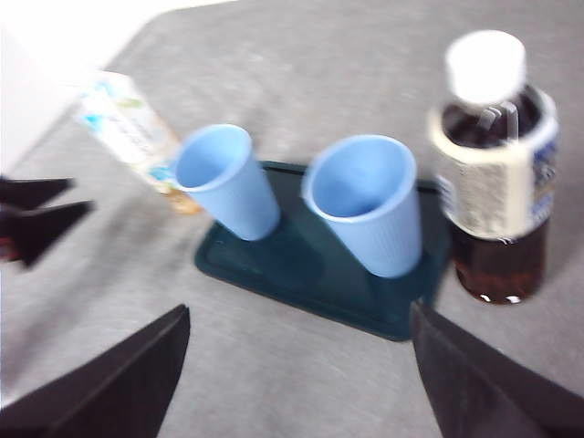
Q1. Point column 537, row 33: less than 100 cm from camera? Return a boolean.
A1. True

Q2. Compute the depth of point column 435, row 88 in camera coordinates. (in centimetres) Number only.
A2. 49.0

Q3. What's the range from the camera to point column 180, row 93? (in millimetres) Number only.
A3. 707

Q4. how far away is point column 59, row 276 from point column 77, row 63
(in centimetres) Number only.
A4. 52.9

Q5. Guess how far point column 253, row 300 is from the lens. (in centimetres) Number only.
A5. 40.8

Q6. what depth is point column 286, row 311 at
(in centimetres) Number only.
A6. 38.8

